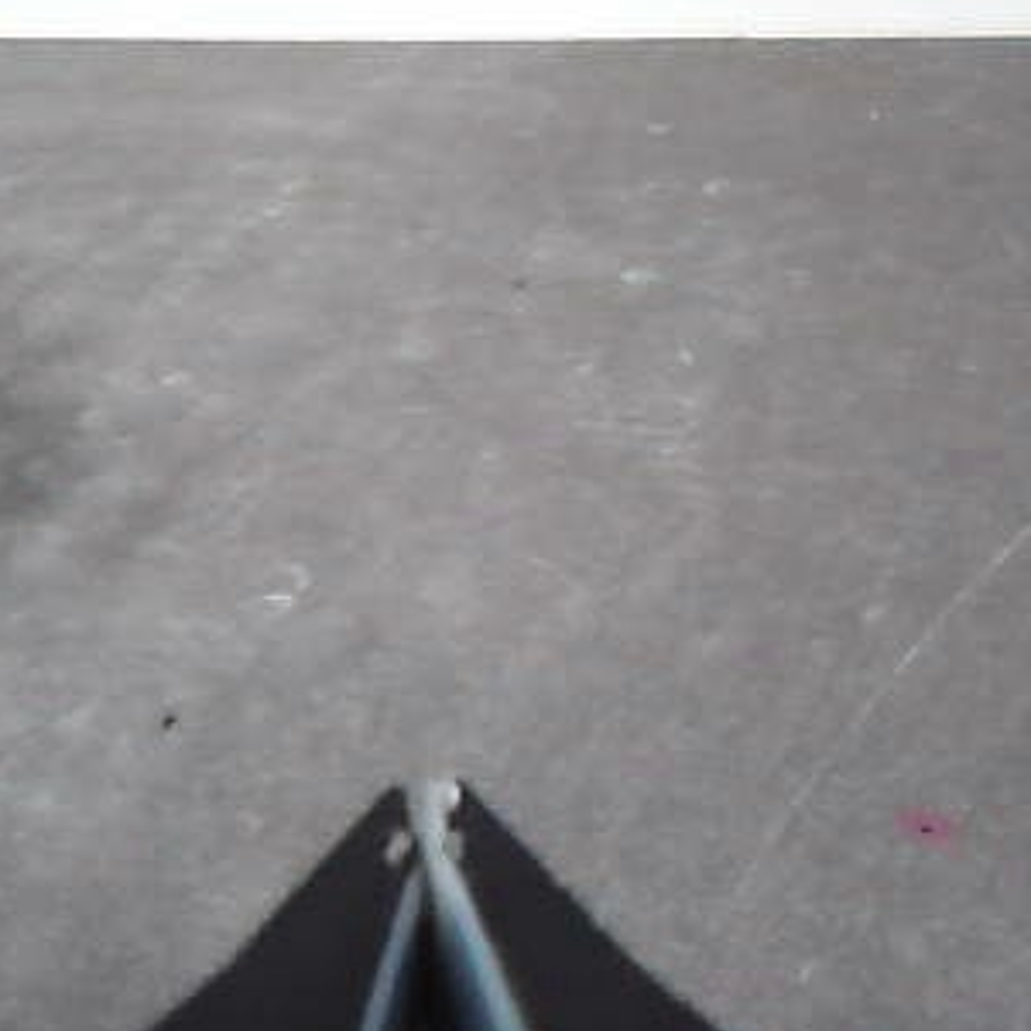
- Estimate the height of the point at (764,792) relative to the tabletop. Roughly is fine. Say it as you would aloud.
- zero centimetres
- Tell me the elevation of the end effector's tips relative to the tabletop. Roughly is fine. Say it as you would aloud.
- twelve centimetres
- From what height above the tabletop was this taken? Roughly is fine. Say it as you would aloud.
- twenty-one centimetres
